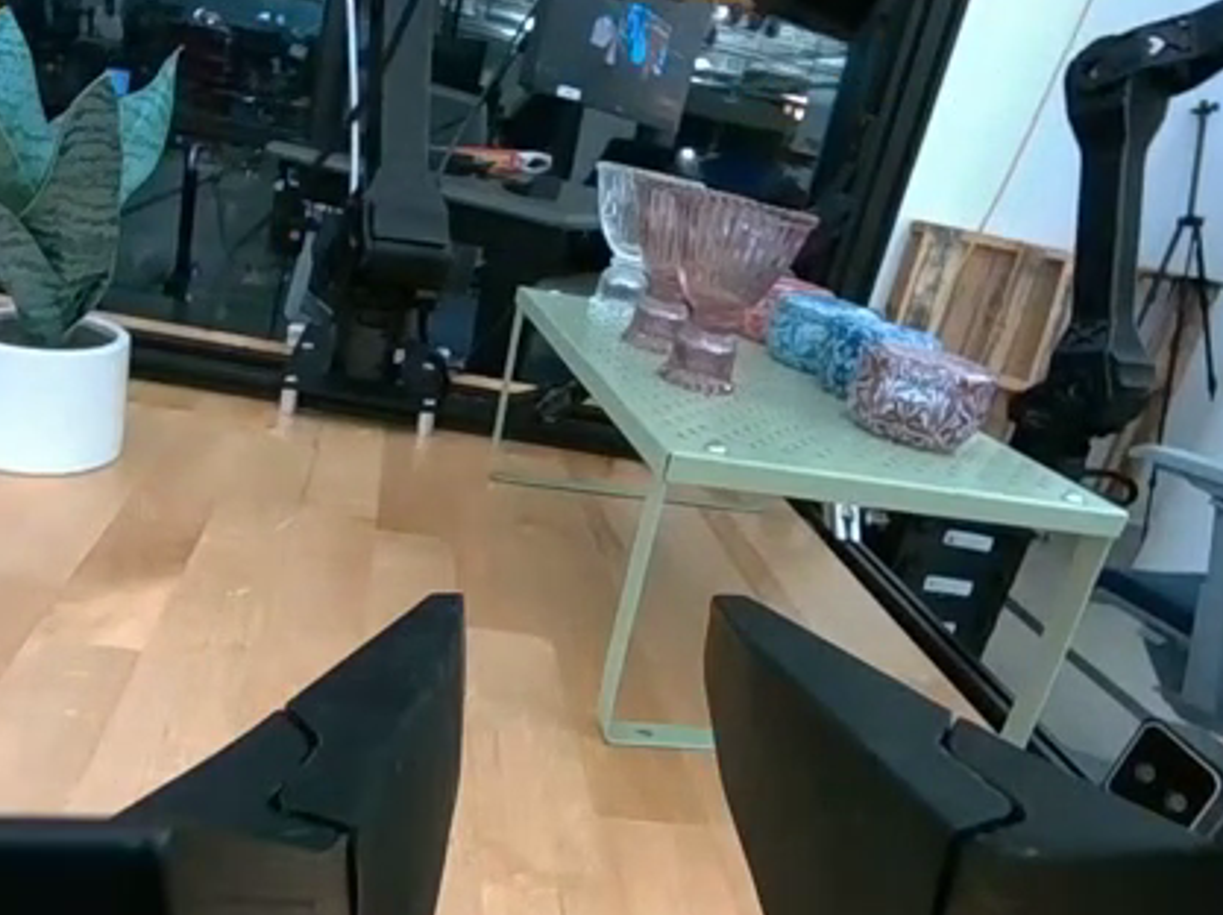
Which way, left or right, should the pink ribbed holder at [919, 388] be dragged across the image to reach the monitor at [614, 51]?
left

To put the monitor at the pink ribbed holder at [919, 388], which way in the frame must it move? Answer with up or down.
down

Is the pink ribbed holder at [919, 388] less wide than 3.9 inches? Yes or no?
yes

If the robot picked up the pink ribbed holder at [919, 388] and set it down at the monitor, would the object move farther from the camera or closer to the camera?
farther

